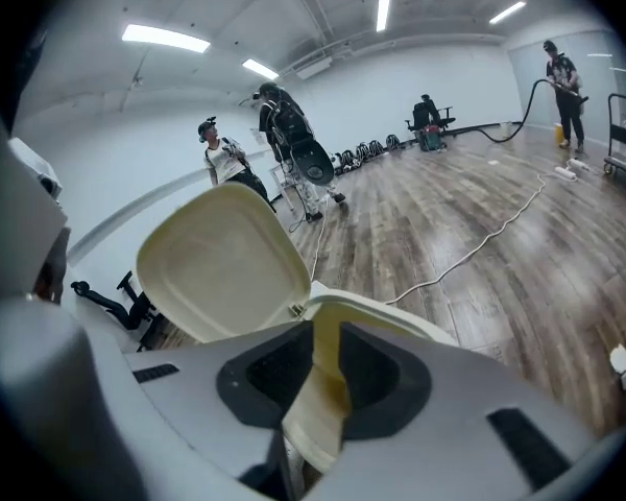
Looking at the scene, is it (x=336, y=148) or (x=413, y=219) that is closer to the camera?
(x=413, y=219)

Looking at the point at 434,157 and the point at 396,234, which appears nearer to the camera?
the point at 396,234

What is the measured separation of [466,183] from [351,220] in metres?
1.114

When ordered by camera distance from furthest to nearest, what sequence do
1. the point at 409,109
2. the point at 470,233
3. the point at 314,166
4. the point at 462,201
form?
the point at 409,109 > the point at 314,166 > the point at 462,201 > the point at 470,233

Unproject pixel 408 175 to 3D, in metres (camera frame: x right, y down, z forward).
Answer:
(1.160, -0.913, 1.620)

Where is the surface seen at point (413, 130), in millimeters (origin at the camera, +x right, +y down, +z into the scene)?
(2625, -3170, 3067)

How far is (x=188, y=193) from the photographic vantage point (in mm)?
2374

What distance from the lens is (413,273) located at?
2.111 feet

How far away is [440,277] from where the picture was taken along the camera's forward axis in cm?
55.4

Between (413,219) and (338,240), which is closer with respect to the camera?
(413,219)

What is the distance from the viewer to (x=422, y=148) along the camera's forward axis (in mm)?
2264

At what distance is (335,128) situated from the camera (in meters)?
3.932

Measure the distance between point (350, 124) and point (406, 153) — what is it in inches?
86.40

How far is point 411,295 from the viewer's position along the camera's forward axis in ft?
1.878

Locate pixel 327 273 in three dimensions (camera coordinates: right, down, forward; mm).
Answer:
(85, 142, 946)

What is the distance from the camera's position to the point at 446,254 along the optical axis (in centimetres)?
62.0

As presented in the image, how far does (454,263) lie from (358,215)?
928 mm

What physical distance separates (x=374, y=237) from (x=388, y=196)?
2.210ft

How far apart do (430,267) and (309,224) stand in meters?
1.365

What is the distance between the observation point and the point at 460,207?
0.788m

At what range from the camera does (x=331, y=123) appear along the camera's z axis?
12.670 ft

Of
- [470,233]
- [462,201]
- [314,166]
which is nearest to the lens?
[470,233]

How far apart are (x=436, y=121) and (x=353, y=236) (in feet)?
13.915
